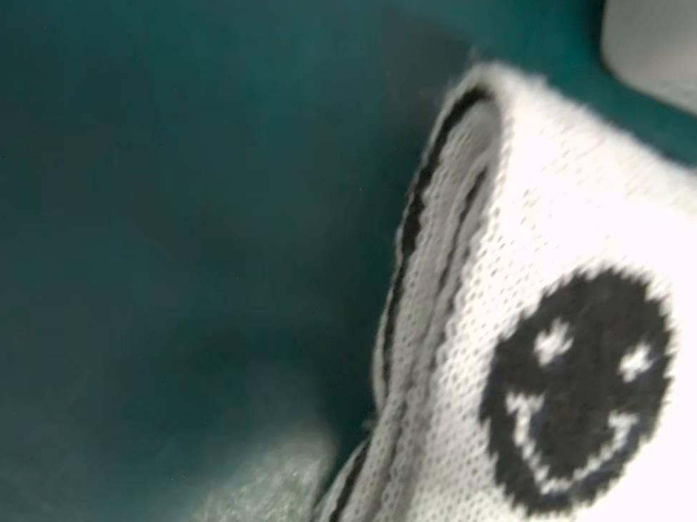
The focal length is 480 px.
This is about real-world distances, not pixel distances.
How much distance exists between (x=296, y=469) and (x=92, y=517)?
51 mm

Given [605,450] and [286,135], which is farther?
[286,135]

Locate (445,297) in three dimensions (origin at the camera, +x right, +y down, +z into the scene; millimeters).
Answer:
(23, 8, 108)

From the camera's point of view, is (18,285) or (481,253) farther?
(18,285)

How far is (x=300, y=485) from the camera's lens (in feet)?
0.460

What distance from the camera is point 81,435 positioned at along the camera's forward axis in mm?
128

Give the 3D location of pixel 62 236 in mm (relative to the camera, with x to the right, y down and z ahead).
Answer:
(-67, -4, 128)

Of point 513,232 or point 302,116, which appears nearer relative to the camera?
point 513,232

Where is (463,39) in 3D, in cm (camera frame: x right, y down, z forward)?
(3.7, -6.4, 15.3)

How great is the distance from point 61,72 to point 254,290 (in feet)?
0.210

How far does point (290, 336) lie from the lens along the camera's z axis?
0.460ft

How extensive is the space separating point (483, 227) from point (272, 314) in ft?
0.213

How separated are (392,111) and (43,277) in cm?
9.9

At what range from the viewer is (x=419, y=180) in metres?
0.133

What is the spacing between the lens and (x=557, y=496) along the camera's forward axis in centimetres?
11.0

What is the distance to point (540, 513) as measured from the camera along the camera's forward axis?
0.355 ft

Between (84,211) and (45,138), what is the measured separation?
0.66 inches

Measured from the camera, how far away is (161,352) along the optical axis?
0.435ft

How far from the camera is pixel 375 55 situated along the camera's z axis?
147 millimetres

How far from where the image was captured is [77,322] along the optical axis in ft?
0.423
